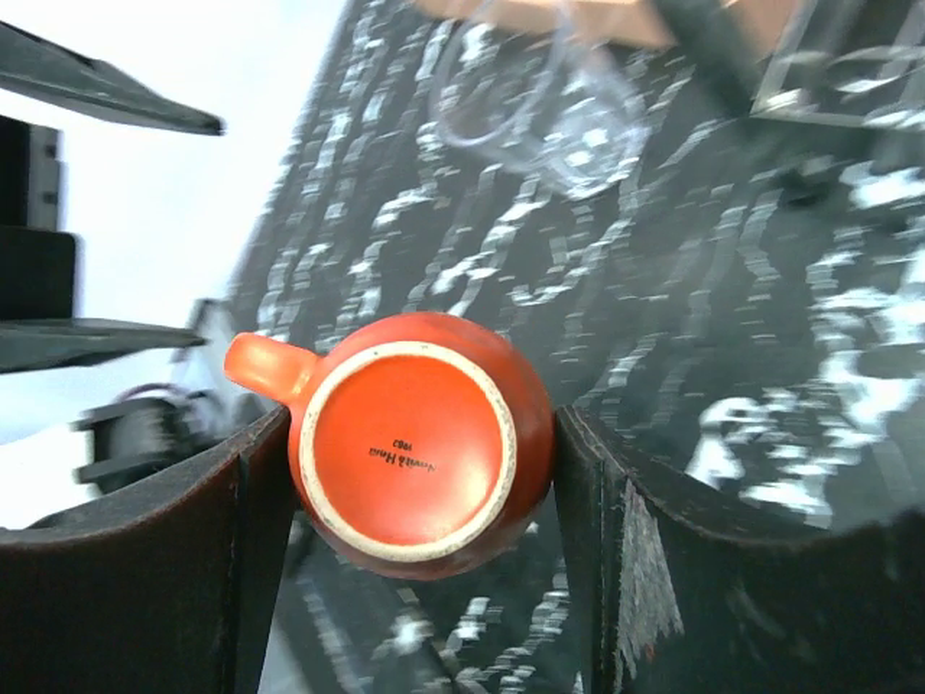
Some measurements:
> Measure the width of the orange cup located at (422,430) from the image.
~5.3 cm
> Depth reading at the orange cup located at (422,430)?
~10.8 cm
